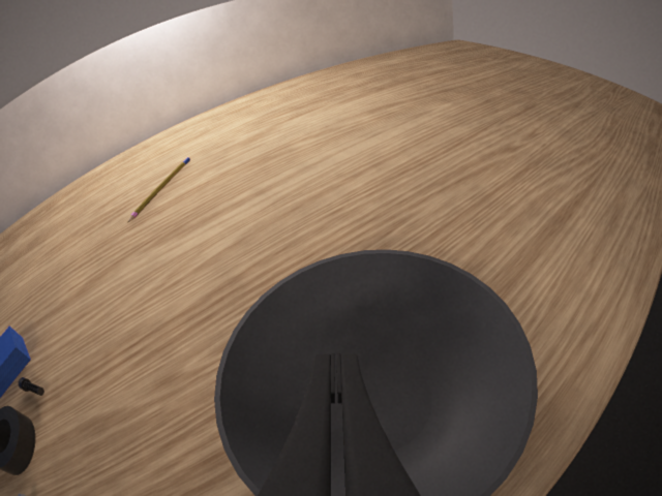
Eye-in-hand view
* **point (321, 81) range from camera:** 638 millimeters
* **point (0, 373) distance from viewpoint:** 186 millimeters
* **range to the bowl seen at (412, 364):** 183 millimeters
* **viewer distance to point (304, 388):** 180 millimeters
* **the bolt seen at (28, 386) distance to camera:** 185 millimeters
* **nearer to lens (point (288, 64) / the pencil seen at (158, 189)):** The pencil seen at (158, 189)
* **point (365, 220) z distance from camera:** 288 millimeters
